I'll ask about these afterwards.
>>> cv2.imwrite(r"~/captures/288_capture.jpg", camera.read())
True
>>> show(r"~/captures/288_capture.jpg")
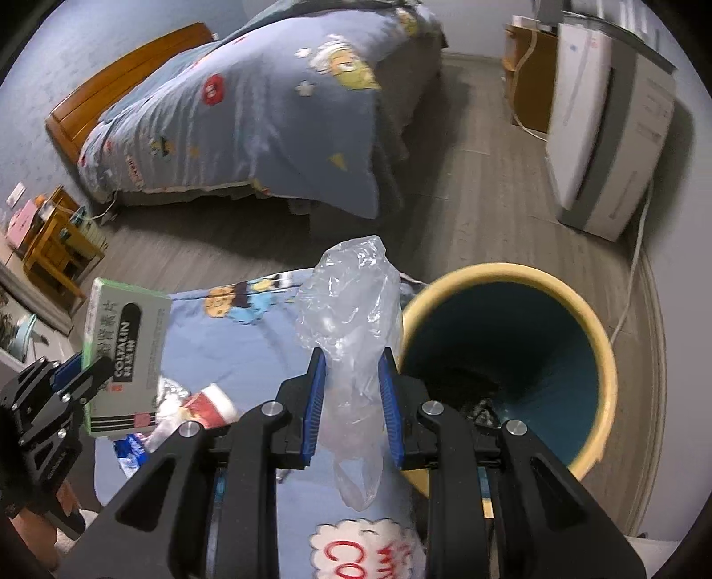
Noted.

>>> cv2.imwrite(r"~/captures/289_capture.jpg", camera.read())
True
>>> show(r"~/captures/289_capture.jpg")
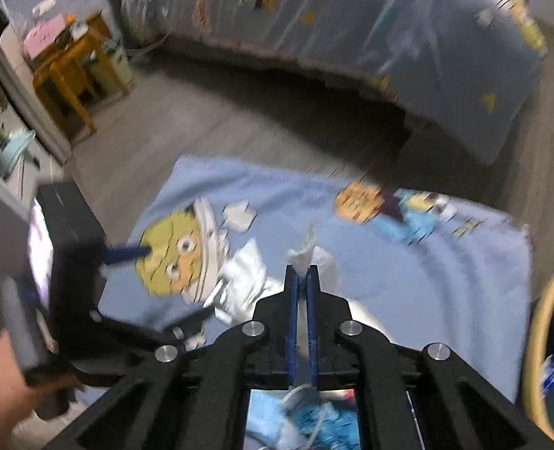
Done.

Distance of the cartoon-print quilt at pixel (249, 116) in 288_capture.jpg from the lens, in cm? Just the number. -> 41.8
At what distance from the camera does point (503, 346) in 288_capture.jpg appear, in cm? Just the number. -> 35.7
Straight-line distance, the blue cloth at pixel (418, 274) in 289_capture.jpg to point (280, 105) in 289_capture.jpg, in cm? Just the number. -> 72.3
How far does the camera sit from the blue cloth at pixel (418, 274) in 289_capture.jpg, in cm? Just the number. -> 26.2
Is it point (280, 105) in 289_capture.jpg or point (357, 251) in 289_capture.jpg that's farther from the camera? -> point (280, 105) in 289_capture.jpg
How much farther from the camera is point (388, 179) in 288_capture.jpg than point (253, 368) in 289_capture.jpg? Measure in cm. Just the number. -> 48.6
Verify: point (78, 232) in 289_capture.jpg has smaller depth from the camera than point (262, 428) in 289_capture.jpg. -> yes
